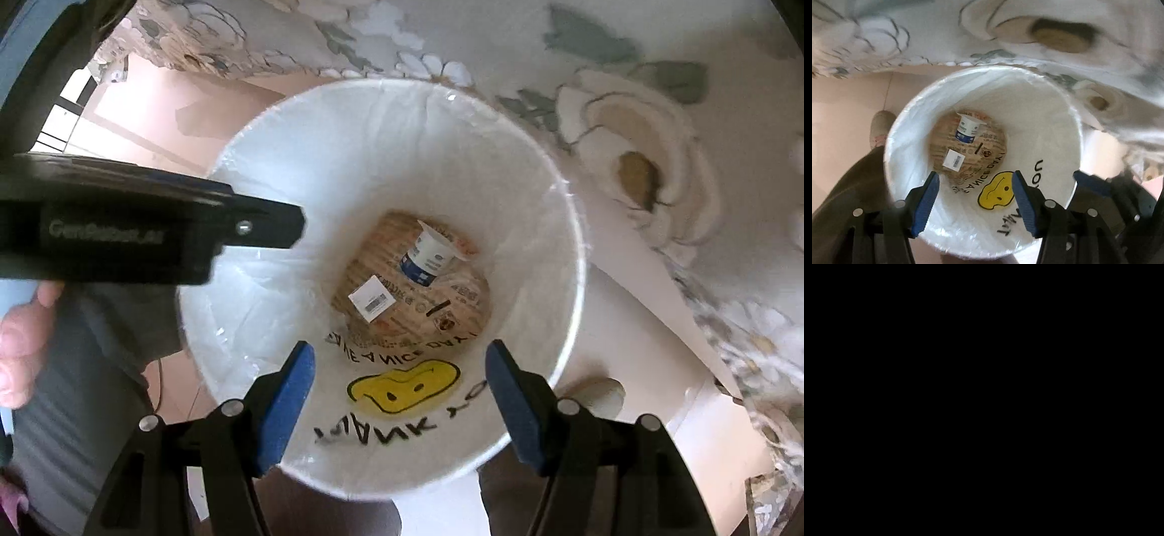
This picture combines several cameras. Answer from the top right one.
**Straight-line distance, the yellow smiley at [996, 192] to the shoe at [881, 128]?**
32cm.

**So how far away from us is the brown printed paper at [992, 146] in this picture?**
41cm.

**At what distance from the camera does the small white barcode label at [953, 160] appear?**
37cm.

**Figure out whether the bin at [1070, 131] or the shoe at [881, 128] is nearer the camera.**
The bin.

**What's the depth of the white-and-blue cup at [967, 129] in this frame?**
39cm.

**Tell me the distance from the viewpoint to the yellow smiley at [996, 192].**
31cm.

